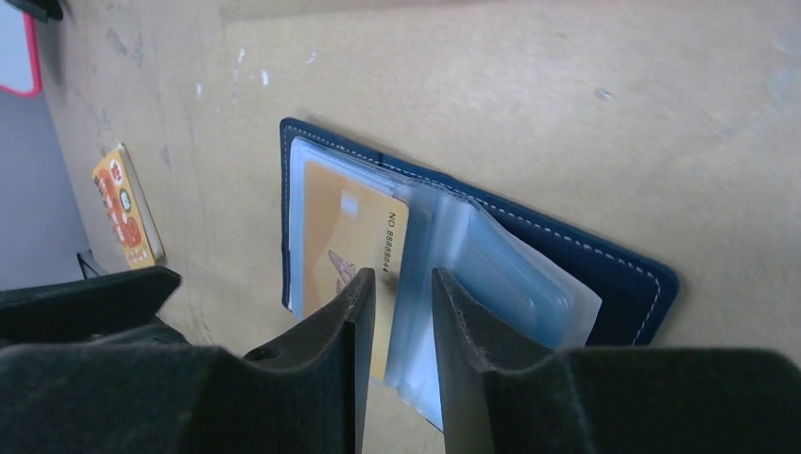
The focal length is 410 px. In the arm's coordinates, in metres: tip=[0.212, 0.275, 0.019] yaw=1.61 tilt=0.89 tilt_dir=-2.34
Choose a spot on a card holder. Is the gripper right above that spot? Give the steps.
Card holder: pixel (540, 273)
Where the gripper would land: (406, 274)
Gap right in the image ~ 0.050 m
Gap up in the image ~ 0.013 m
Image right, in the arm's axes = (cos(yaw), sin(yaw)) = (cos(1.61), sin(1.61)) = (-0.039, 0.999)
Image up, in the arm's axes = (-sin(yaw), cos(yaw)) = (-0.999, -0.039)
Move = gap right * image right + gap up * image up = 0.050 * (-0.039, 0.999) + 0.013 * (-0.999, -0.039) = (-0.015, 0.049) m
Goal = tip + move = (0.212, 0.275) + (-0.015, 0.049) = (0.197, 0.324) m
Length of the move = sqrt((-0.015)**2 + 0.049**2) = 0.051 m
Lined up (within 0.02 m)? 0.051 >= 0.02, so no
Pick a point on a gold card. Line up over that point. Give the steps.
Gold card: pixel (354, 218)
Where the gripper would land: (406, 274)
Gap right in the image ~ -0.024 m
Gap up in the image ~ 0.017 m
Image right, in the arm's axes = (cos(yaw), sin(yaw)) = (cos(1.61), sin(1.61)) = (-0.039, 0.999)
Image up, in the arm's axes = (-sin(yaw), cos(yaw)) = (-0.999, -0.039)
Move = gap right * image right + gap up * image up = -0.024 * (-0.039, 0.999) + 0.017 * (-0.999, -0.039) = (-0.016, -0.025) m
Goal = tip + move = (0.212, 0.275) + (-0.016, -0.025) = (0.196, 0.250) m
Length of the move = sqrt((-0.016)**2 + (-0.025)**2) = 0.030 m
Lined up to begin with (within 0.02 m)? 0.030 >= 0.02, so no
